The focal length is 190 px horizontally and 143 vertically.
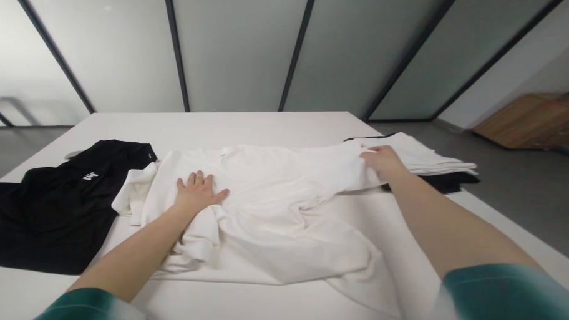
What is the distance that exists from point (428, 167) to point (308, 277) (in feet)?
1.416

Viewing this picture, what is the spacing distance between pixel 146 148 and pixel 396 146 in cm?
75.4

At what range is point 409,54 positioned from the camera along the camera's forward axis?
6.738 ft

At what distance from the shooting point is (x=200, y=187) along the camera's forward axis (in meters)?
0.424

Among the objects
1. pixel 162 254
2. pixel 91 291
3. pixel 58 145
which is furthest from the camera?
pixel 58 145

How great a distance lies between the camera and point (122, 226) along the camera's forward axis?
0.317 meters

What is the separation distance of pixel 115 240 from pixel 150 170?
0.218 m

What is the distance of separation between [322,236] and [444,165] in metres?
0.394

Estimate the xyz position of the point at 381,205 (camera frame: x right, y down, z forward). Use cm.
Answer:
(21.1, 14.4, 54.9)

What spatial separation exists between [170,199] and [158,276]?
193mm

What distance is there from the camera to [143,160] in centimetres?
48.6

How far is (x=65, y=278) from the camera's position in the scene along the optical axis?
21.1 cm

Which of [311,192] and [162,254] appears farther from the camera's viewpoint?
[311,192]

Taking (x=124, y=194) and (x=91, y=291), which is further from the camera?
(x=124, y=194)

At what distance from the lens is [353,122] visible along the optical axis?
0.916m

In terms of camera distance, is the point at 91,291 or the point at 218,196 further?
the point at 218,196

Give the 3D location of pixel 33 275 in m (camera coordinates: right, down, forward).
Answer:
(-0.377, 0.240, 0.196)

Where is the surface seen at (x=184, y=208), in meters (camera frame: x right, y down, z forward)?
(-0.191, 0.126, 0.335)

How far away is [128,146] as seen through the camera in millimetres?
527

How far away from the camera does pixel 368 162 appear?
564mm

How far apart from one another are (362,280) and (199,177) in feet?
1.311

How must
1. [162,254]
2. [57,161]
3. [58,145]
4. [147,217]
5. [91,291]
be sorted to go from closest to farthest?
[91,291], [162,254], [147,217], [57,161], [58,145]

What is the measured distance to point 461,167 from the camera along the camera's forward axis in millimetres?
593
